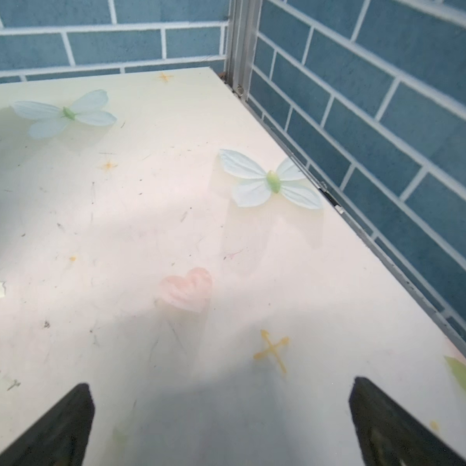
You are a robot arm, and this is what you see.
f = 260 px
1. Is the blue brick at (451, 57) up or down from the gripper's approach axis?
up
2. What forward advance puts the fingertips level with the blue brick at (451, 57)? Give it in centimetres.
16.5 centimetres
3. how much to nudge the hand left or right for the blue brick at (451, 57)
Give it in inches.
6.7 inches right
